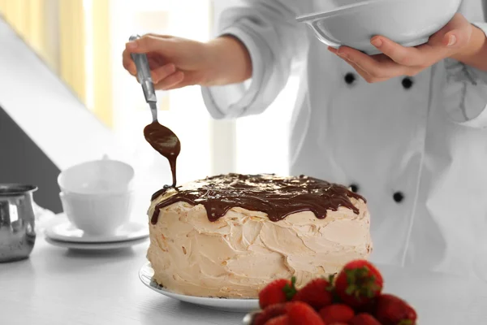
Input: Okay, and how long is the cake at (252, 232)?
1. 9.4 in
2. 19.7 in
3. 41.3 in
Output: 1. 9.4 in
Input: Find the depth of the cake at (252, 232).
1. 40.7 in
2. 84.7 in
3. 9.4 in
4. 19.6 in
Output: 1. 40.7 in
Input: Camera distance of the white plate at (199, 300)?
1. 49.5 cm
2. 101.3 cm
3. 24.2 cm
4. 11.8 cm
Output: 2. 101.3 cm
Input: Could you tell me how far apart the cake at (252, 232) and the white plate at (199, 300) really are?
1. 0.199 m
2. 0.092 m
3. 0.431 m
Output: 2. 0.092 m
